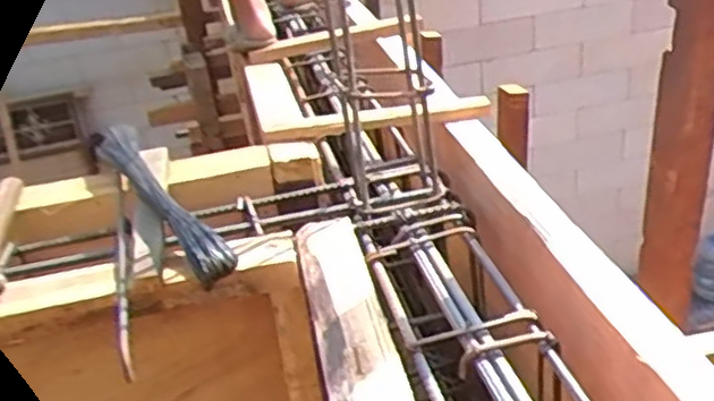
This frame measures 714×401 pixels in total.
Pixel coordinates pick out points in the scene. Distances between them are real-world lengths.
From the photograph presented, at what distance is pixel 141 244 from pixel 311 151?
305 mm

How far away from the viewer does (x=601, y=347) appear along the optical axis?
0.72 metres

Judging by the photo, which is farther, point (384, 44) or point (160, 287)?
point (384, 44)

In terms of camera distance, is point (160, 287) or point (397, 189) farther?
point (397, 189)

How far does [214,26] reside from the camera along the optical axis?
105.55 inches

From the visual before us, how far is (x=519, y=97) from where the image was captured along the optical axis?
5.440 ft

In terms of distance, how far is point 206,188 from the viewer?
0.99m

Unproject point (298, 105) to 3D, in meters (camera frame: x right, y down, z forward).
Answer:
(-0.101, -0.164, 1.321)

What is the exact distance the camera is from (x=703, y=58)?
0.99 m

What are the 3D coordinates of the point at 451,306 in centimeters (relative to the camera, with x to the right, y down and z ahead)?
(10.1, 11.3, 81.2)

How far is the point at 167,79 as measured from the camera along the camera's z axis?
2.52m

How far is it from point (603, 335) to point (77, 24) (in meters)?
2.21

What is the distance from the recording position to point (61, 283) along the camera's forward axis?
811 mm

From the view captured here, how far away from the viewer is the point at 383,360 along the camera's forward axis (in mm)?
661

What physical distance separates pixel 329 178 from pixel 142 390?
0.36 m

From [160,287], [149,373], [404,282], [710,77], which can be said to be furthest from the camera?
[404,282]

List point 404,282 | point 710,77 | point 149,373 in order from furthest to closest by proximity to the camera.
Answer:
point 404,282
point 710,77
point 149,373

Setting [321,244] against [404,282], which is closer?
[321,244]

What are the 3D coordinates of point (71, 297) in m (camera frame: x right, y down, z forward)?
(-0.293, 0.100, 0.784)

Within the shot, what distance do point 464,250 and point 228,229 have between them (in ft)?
0.98

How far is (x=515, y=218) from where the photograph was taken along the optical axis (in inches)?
34.73

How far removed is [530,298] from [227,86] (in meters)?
1.88

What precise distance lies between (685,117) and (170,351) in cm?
73.7
